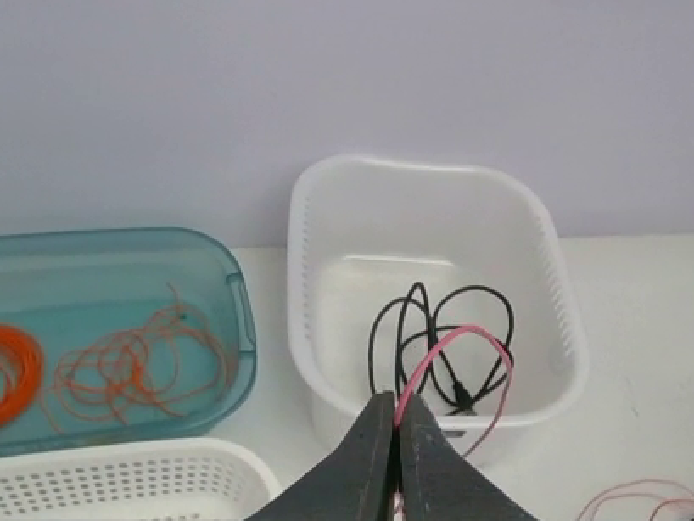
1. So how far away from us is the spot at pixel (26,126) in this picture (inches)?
It's roughly 26.8 in from the lens.
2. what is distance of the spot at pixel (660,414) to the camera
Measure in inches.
About 30.1 in.
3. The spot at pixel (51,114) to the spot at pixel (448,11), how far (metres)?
About 0.392 m.
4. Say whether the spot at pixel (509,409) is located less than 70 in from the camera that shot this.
yes
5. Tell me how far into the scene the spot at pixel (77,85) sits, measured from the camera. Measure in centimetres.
It's roughly 65.5 cm from the lens.
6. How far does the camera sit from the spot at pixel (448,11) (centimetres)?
Around 65.7 cm.
